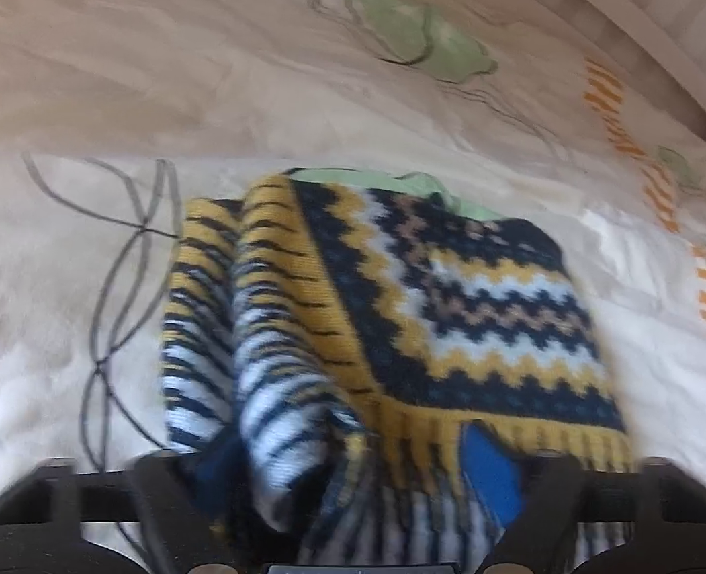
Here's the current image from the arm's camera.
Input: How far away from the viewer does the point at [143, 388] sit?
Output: Roughly 16.8 centimeters from the viewpoint.
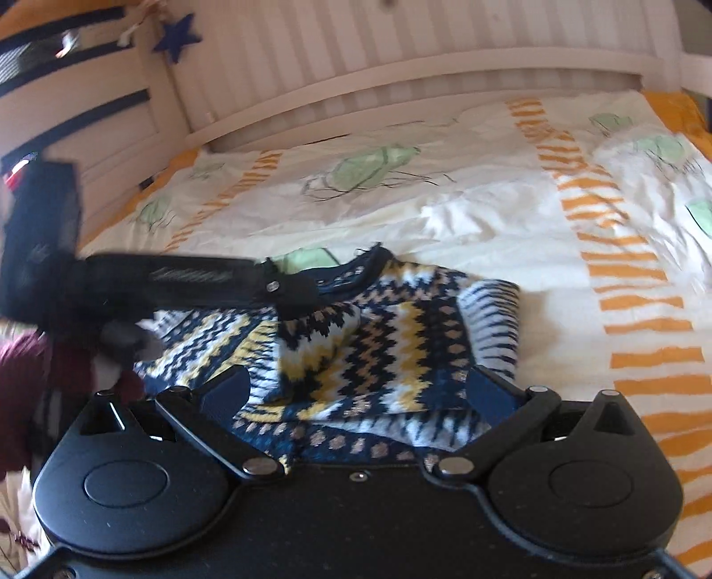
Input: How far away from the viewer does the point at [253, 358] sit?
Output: Roughly 29.8 centimeters from the viewpoint.
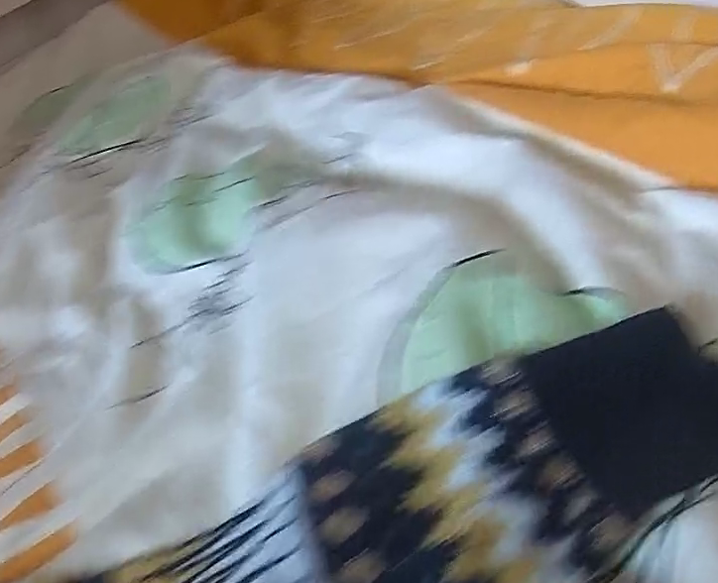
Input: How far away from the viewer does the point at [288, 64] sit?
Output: Roughly 60.8 centimeters from the viewpoint.
